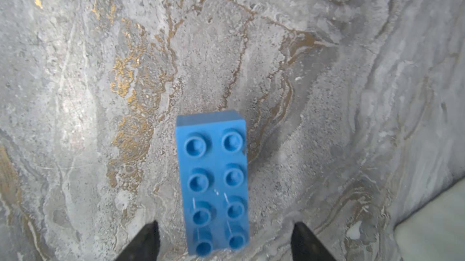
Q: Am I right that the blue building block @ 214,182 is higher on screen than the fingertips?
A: Yep
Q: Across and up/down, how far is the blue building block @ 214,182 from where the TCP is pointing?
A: 0.006 m left and 0.016 m up
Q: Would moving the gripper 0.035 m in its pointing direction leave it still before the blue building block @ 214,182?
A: Nope
